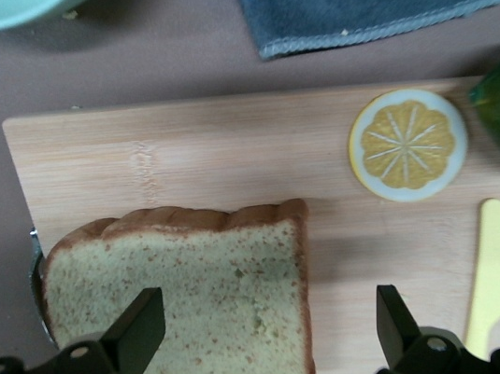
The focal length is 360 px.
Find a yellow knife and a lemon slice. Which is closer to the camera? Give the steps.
Yellow knife: pixel (494, 270), depth ≈ 20.2 cm
Lemon slice: pixel (407, 142), depth ≈ 18.0 cm
Compare the depths: 18.0 < 20.2
Closer: lemon slice
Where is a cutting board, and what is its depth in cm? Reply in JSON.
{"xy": [231, 153], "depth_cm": 18.6}
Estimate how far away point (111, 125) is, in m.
0.182
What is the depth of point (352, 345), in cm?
22.0
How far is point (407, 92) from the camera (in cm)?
17.3
